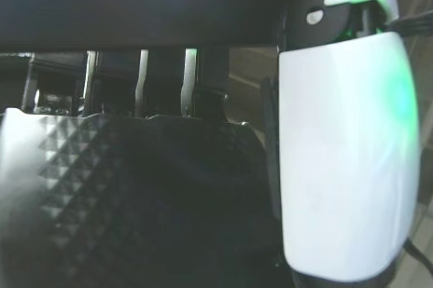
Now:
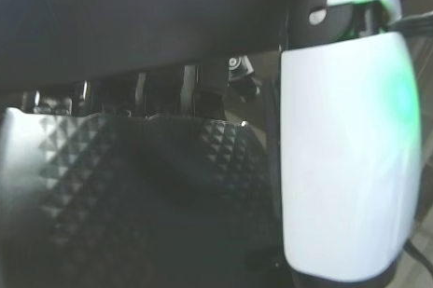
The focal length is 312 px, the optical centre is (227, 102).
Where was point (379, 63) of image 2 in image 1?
moved
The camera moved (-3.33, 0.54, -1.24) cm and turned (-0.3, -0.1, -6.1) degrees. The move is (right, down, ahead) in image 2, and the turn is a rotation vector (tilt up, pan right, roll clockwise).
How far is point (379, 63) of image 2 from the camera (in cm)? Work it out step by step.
Match in image 1: it moved, so can't triangulate
Depth by eye ≈ 6.5 cm
